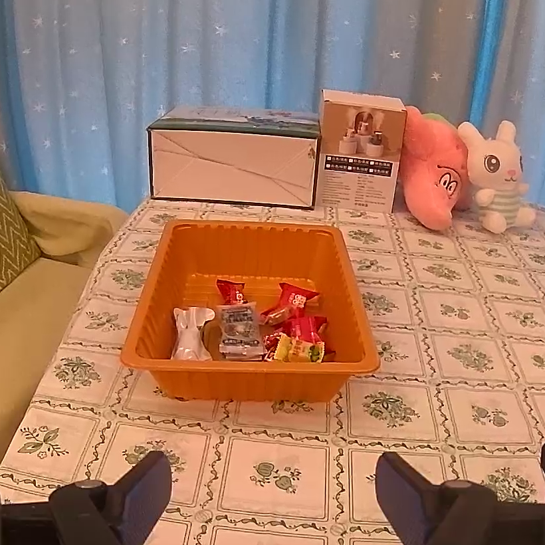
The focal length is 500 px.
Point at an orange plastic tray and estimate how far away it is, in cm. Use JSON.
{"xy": [195, 251], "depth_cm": 61.0}
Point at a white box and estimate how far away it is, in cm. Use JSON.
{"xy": [207, 152], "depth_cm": 75.5}
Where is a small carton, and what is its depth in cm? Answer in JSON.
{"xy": [361, 128], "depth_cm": 73.5}
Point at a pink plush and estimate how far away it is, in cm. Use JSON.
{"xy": [432, 152], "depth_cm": 76.7}
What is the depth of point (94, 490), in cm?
9.7
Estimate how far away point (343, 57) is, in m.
0.938
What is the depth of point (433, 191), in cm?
76.4
